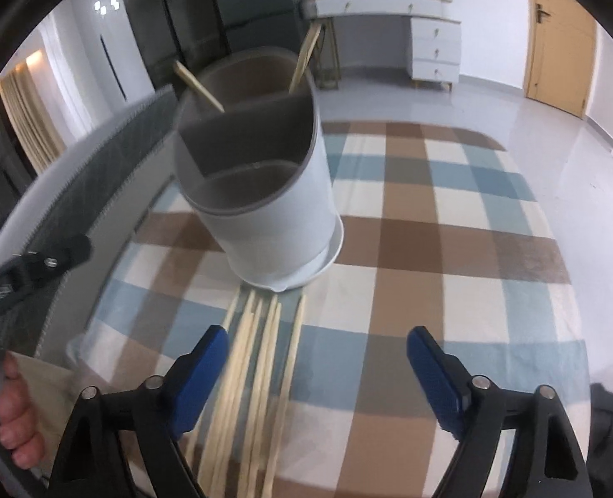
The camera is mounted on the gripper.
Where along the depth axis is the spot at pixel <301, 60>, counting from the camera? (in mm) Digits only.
145
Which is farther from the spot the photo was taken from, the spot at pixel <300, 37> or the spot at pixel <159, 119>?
spot at pixel <300, 37>
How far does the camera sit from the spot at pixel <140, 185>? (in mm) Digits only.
765
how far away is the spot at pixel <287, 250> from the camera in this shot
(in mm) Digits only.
188
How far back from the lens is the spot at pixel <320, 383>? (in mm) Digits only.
175
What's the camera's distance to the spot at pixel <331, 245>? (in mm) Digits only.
229
